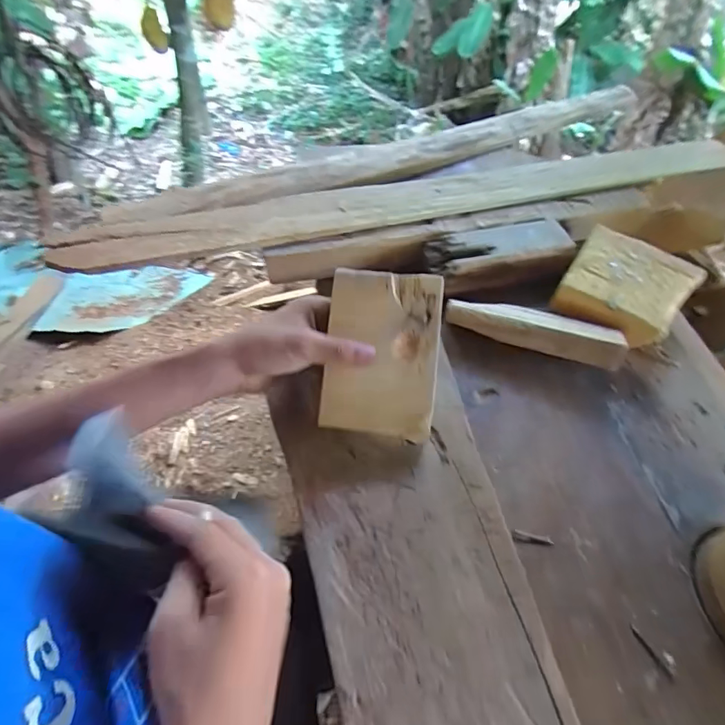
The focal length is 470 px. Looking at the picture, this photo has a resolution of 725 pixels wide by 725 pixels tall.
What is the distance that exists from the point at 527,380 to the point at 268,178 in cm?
37.6

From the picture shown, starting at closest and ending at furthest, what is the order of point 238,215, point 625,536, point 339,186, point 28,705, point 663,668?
point 28,705, point 663,668, point 625,536, point 238,215, point 339,186

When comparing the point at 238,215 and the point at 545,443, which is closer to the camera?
the point at 545,443

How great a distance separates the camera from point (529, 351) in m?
0.437

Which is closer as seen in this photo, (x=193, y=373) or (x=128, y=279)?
(x=193, y=373)

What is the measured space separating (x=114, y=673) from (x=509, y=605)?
23.0cm

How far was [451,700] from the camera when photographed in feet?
0.893

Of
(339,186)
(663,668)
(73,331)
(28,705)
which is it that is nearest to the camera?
(28,705)

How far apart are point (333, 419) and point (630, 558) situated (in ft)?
0.778

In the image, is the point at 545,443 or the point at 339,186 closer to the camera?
the point at 545,443

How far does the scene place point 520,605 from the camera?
0.299 metres

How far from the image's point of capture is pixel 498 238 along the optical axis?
48.6 cm

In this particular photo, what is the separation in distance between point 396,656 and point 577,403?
25.4 cm

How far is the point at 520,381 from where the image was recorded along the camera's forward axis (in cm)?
42.6

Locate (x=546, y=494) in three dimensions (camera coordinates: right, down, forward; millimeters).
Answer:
(145, 102, 370)

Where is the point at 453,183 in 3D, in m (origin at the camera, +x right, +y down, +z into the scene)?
(0.108, -0.213, 0.535)

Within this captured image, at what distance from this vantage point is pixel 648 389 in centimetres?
42.6

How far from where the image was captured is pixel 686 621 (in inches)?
12.46

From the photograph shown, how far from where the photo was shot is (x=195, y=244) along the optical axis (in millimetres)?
465

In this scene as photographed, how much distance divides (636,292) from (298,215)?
1.157ft

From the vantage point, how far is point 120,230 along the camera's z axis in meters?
0.470

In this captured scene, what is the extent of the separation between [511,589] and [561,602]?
0.157ft

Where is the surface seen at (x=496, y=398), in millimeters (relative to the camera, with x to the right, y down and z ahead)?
(121, 31, 422)
